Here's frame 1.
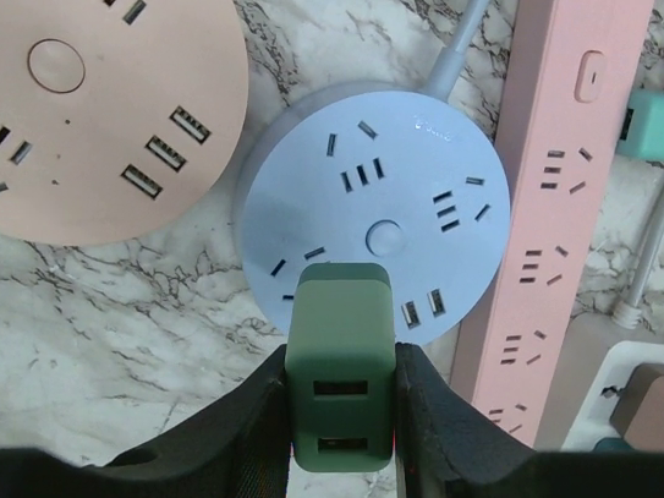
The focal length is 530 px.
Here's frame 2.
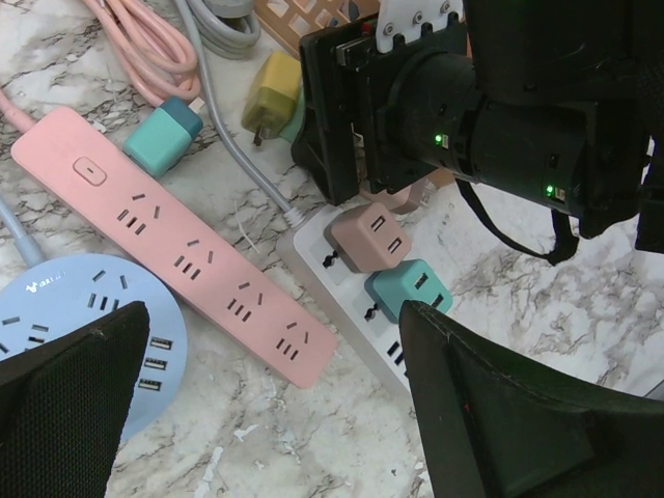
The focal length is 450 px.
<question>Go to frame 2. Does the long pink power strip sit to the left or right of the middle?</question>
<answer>Left.</answer>
